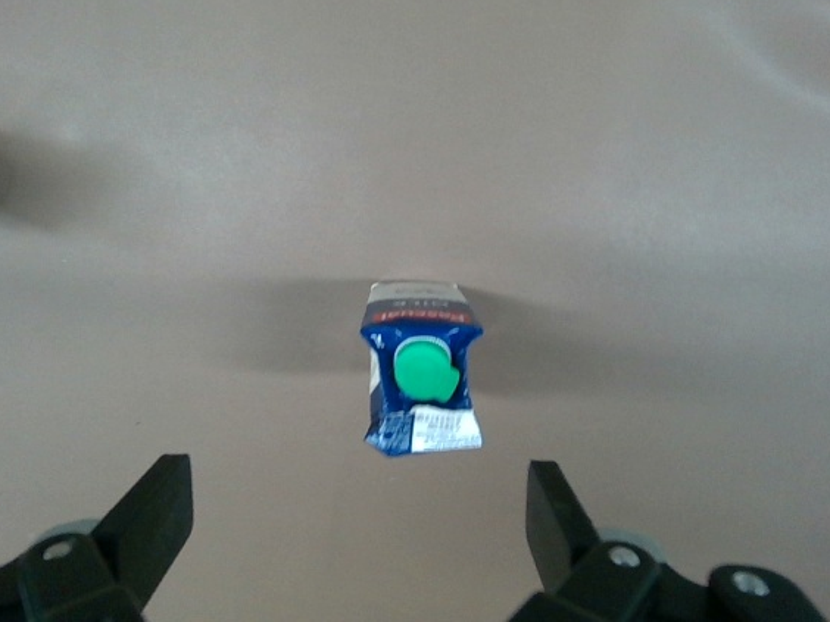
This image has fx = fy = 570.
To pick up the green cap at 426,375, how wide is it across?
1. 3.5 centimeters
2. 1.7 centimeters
1
